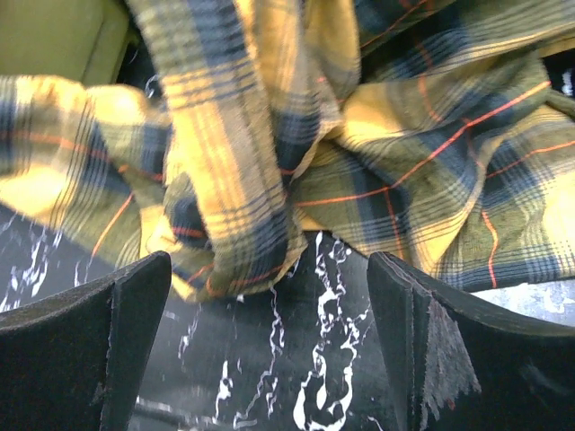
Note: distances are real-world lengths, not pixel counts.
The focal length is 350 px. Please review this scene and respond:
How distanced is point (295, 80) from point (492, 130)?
11.8 cm

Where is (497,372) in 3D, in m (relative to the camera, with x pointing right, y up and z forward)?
(0.036, -0.027, 0.061)

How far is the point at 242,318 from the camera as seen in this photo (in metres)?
0.293

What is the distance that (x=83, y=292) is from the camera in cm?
9.7

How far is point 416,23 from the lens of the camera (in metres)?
0.195

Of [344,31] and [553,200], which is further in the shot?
[553,200]

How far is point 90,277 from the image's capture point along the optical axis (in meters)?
0.351

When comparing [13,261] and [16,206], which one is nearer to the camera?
[16,206]

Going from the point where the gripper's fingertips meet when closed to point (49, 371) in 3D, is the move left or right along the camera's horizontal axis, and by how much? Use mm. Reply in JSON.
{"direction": "left", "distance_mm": 41}

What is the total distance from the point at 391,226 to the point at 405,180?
0.050 metres

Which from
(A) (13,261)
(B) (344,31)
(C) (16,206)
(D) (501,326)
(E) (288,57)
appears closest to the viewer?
(D) (501,326)

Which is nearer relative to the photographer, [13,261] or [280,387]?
[280,387]

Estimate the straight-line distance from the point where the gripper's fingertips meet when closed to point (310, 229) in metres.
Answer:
0.150

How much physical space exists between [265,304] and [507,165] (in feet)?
0.692

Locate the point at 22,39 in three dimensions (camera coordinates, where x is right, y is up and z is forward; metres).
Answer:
(-0.222, 0.150, 0.292)

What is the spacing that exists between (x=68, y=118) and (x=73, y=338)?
22.7 cm

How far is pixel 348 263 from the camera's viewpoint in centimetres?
28.2

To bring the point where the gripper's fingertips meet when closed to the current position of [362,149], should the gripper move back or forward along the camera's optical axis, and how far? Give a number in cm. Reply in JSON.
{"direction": "forward", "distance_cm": 8.1}

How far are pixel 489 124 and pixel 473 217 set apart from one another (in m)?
0.070

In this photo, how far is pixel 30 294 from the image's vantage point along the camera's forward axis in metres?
0.368

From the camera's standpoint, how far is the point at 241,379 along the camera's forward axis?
0.910 ft

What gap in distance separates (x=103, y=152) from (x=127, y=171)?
0.022 m

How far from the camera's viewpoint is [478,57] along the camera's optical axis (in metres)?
0.184

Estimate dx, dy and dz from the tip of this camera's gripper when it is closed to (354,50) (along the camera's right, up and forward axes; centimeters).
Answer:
(4.5, 11.0, 4.5)

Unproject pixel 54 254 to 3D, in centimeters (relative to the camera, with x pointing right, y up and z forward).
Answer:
(-25.1, -3.8, 37.6)

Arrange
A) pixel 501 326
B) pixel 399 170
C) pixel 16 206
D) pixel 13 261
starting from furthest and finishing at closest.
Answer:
pixel 13 261 > pixel 16 206 > pixel 399 170 > pixel 501 326

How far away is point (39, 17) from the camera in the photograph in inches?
12.01
